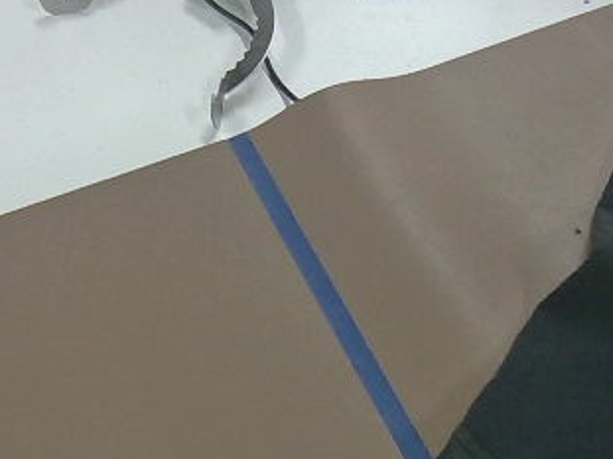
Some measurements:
Input: Which is nearest the camera out of pixel column 257, row 38 and pixel column 355, row 103?
Output: pixel column 355, row 103
Input: Tell me how far into the scene pixel column 509, row 235 sits, measured from the camera.
Output: 42.0 cm
Input: Say the depth of pixel column 401, row 347.
Output: 38.6 cm
Input: Does pixel column 570, row 379 fall at a range of less than 73 cm from the camera?
Output: yes
